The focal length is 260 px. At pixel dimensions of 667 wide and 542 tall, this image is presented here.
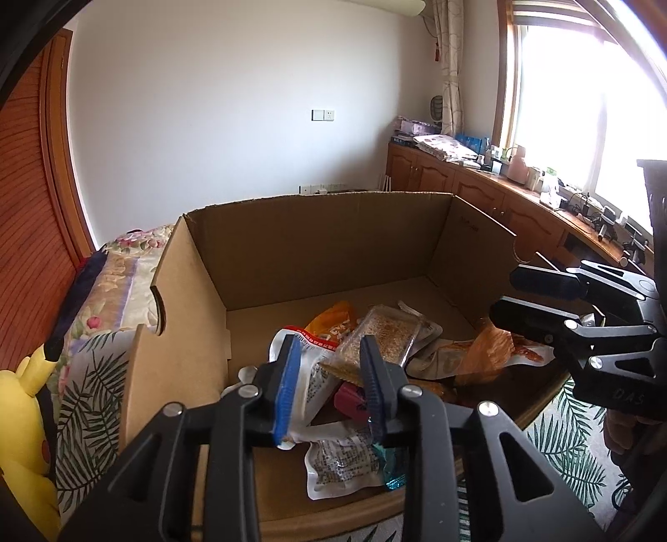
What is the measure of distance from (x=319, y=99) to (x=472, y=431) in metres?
1.949

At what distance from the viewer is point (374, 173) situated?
2031 millimetres

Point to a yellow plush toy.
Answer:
(25, 425)

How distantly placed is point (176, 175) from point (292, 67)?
1.084 meters

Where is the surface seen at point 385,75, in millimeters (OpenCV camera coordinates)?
(416, -1564, 1508)

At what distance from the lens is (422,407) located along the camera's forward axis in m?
0.069

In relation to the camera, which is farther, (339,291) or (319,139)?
(319,139)

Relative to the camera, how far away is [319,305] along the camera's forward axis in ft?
0.944

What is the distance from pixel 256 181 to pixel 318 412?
1819 millimetres

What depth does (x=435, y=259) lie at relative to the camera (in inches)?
12.48

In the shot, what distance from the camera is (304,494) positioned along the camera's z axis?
5.11 inches

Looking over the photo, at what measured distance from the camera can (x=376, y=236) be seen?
0.903ft

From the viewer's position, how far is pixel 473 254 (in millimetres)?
257

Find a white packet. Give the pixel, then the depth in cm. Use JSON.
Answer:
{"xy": [310, 383], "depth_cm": 17.7}

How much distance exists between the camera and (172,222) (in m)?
1.619

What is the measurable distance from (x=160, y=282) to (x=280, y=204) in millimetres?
129

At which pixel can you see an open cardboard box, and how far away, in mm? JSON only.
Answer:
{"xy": [317, 246], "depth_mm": 260}

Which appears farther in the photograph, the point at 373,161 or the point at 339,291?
the point at 373,161

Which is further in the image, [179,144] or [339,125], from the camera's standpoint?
[339,125]

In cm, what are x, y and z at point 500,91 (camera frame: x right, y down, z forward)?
(113.8, -125.1, 110.3)
